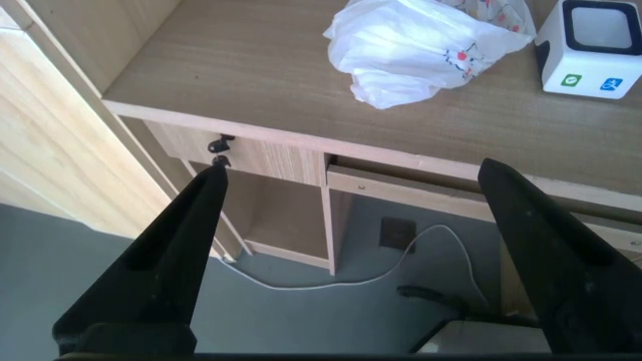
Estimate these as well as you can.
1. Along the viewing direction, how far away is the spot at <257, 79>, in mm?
From the viewpoint of this photo, the spot at <257, 79> is 474 millimetres away.
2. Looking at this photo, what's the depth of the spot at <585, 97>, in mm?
The spot at <585, 97> lies at roughly 437 millimetres from the camera.
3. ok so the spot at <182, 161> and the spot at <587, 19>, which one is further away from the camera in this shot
Of the pair the spot at <182, 161> and the spot at <587, 19>, the one farther out is the spot at <182, 161>.
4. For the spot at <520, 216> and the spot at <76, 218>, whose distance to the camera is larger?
Checking the spot at <520, 216> against the spot at <76, 218>, the farther from the camera turns out to be the spot at <76, 218>.
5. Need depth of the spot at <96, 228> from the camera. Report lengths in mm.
The spot at <96, 228> has a depth from the camera of 1039 millimetres.
